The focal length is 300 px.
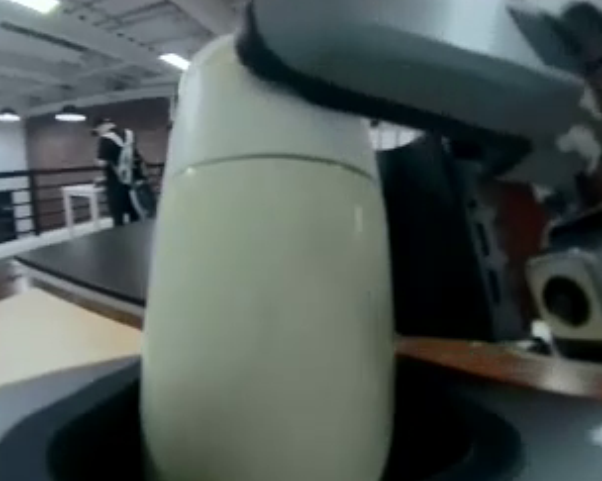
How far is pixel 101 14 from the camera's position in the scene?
7.887 ft

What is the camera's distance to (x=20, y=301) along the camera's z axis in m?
0.53

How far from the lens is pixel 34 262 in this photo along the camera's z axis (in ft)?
2.49

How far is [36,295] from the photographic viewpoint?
57.6 centimetres

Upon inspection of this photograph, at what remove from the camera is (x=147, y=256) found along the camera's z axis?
947 millimetres

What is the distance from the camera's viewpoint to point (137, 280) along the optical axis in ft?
2.50

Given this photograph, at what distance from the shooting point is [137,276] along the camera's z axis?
783 millimetres

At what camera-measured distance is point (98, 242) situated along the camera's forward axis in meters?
1.04

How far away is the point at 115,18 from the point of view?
255.8 centimetres
